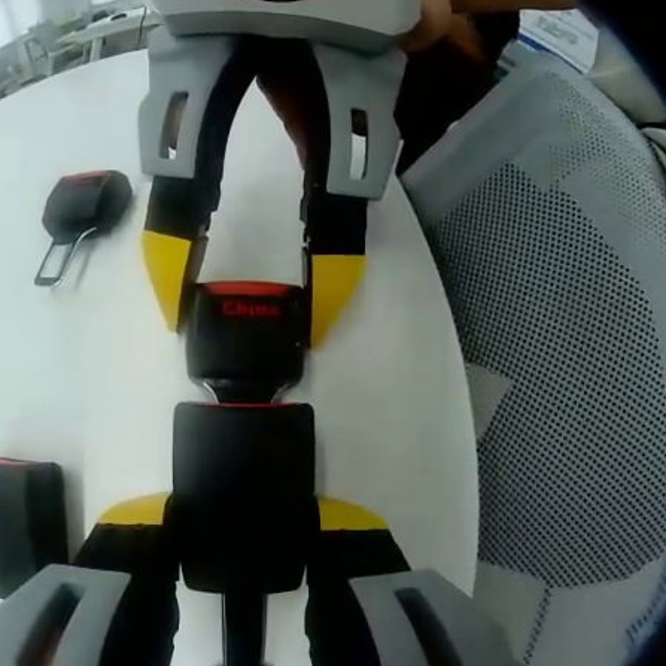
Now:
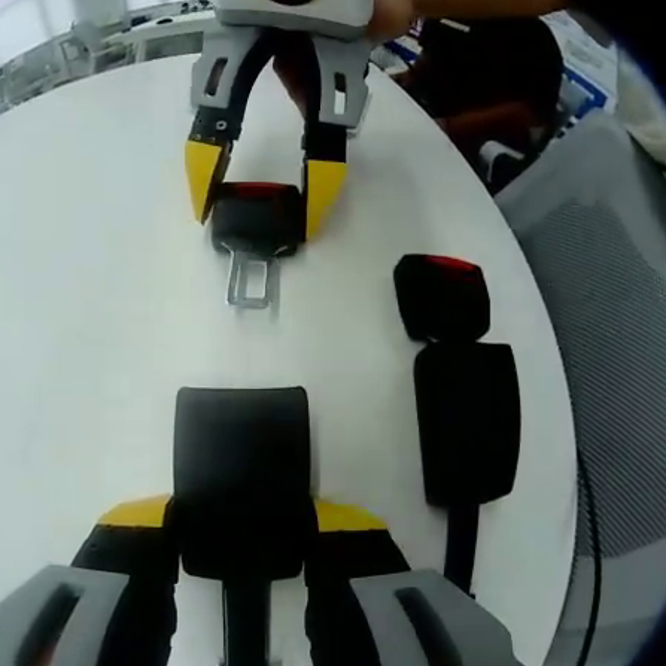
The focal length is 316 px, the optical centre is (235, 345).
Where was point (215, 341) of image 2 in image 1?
[15, 386]
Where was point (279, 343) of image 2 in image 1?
[59, 388]
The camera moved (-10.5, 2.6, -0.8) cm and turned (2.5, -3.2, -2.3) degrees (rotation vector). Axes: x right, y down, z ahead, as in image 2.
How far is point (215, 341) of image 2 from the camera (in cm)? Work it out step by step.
In image 1: (15, 386)
Lens distortion: too large to triangulate
Depth by eye ≈ 15.6 cm
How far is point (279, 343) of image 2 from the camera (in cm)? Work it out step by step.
In image 1: (59, 388)
Lens distortion: too large to triangulate
Depth by eye ≈ 15.4 cm
